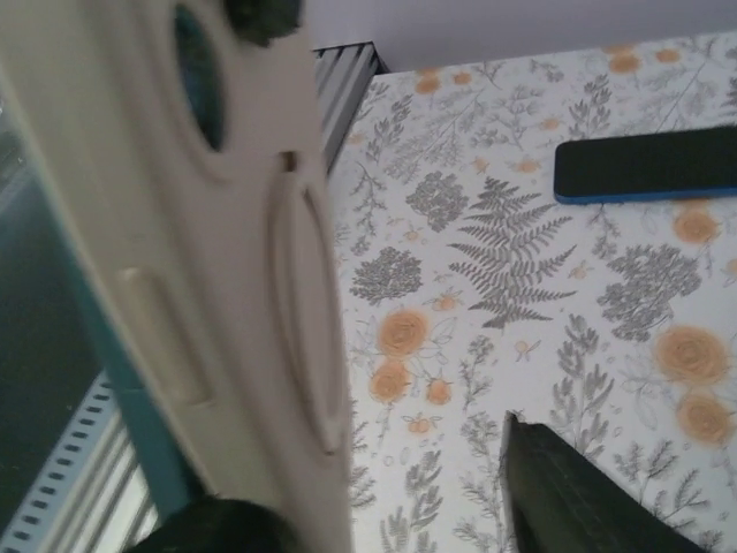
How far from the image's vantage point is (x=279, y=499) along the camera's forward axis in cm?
7.1

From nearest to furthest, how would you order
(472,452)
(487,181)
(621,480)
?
(621,480) < (472,452) < (487,181)

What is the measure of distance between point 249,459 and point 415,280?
1.129 feet

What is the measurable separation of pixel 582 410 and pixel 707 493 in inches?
3.02

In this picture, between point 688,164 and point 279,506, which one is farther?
point 688,164

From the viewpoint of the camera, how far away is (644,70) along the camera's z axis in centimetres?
45.6

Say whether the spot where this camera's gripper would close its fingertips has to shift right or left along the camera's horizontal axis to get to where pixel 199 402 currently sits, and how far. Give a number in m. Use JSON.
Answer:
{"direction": "left", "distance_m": 0.028}

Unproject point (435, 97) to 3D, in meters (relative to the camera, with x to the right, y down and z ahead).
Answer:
(0.075, -0.196, 0.540)

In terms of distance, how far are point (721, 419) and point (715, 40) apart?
14.86 inches

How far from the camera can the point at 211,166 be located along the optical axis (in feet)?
0.18

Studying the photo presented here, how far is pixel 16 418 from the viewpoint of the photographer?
1.508 feet

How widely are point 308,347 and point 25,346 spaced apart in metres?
0.55

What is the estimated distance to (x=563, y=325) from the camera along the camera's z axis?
1.108ft

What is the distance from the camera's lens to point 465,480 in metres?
0.30

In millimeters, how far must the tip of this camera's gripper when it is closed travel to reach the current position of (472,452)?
236

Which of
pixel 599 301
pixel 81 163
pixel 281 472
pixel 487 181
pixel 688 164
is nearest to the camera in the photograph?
pixel 81 163

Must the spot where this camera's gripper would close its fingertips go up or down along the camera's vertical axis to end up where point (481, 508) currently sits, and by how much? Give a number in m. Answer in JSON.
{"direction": "down", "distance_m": 0.104}

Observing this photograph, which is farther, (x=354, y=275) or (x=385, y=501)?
(x=354, y=275)

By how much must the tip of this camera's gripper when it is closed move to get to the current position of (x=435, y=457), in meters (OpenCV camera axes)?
(0.036, 0.082, 0.221)

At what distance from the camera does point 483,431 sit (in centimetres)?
31.5

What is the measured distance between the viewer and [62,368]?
0.48 m

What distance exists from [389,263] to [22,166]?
655 millimetres

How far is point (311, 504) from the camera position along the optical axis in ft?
0.26

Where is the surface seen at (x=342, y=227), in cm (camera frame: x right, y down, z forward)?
(-2.3, -4.6, 47.0)

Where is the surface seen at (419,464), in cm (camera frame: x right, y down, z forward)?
(3.4, 12.2, 31.7)

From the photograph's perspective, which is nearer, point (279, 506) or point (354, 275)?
point (279, 506)

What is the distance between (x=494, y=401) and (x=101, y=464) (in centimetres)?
30.9
